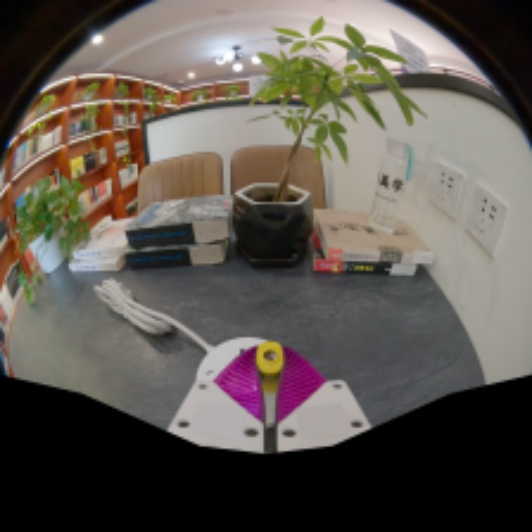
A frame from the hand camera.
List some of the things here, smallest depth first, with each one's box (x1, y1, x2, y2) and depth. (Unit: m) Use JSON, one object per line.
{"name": "white coiled cable", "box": [95, 280, 211, 352], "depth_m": 0.251}
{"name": "clear glass bottle", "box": [370, 138, 411, 233], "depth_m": 0.288}
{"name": "thick book", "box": [126, 195, 233, 249], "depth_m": 0.330}
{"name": "thick book", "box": [311, 230, 418, 276], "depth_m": 0.338}
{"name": "thick book", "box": [314, 209, 435, 264], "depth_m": 0.349}
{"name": "thick book", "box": [69, 254, 126, 271], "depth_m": 0.353}
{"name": "thick book", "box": [126, 240, 228, 268], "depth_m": 0.355}
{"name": "thick book", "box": [74, 216, 131, 261], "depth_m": 0.378}
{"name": "brown chair", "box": [138, 152, 223, 211], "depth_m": 0.772}
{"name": "brown chair", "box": [230, 145, 325, 209], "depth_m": 0.804}
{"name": "potted green plant", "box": [192, 88, 211, 104], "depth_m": 3.195}
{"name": "potted green plant", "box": [223, 86, 240, 100], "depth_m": 3.210}

